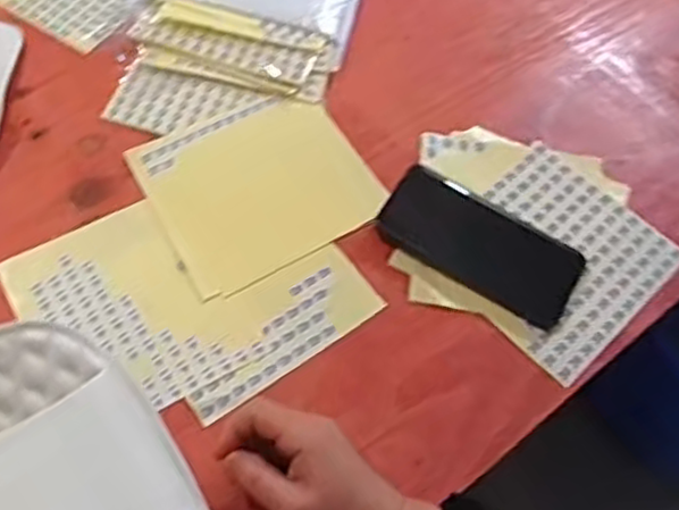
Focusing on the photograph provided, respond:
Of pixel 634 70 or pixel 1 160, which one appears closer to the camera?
pixel 1 160

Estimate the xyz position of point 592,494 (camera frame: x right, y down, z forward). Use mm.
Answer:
(340, 325, 1112)

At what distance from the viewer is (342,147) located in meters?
0.686

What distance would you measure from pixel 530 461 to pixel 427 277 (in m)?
0.595

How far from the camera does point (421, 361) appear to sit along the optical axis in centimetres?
59.6

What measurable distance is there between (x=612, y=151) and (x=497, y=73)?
12.6cm

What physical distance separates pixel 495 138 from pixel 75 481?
0.488 metres

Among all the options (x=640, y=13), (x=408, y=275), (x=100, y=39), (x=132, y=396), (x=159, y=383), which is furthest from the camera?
(x=640, y=13)

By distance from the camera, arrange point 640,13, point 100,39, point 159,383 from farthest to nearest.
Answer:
point 640,13, point 100,39, point 159,383

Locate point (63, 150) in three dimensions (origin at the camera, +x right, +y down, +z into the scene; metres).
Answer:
(-0.242, -0.091, 0.654)

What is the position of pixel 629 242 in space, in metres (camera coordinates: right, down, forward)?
(0.237, -0.011, 0.669)

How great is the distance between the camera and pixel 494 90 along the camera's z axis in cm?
73.8

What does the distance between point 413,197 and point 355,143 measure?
75 mm

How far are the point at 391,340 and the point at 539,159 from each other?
8.89 inches

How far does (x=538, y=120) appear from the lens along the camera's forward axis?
739 millimetres

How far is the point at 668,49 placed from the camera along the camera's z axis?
791mm

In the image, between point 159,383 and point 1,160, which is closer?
point 159,383

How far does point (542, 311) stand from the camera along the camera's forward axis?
62.7 cm

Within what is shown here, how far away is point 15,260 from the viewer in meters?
0.594

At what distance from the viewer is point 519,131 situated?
2.382 ft

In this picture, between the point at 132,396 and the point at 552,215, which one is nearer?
the point at 132,396

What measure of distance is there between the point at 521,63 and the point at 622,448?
590mm

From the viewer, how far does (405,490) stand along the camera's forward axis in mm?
557
